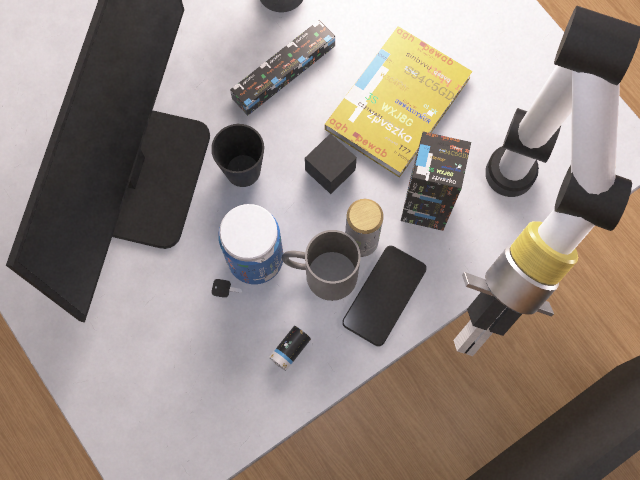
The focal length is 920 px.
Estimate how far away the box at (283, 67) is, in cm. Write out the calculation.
True span ≈ 19.6 cm
Edges: (237, 103), (330, 31)
Apparent span = √((330 − 237)² + (103 − 31)²) = 118 px
Distance = focal length × true span ÷ apparent span = 920 × 19.6 ÷ 118 = 152.8 cm
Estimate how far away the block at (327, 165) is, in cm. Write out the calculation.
True span ≈ 6.7 cm
Edges: (315, 178), (345, 148)
Apparent span = √((345 − 315)² + (178 − 148)²) = 42 px
Distance = focal length × true span ÷ apparent span = 920 × 6.7 ÷ 42 = 146.8 cm
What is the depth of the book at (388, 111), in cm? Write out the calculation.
True span ≈ 21.7 cm
Edges: (360, 152), (434, 48)
Apparent span = √((434 − 360)² + (152 − 48)²) = 128 px
Distance = focal length × true span ÷ apparent span = 920 × 21.7 ÷ 128 = 156.0 cm
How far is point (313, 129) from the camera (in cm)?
149.3
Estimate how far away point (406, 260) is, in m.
1.42
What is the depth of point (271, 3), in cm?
152.7
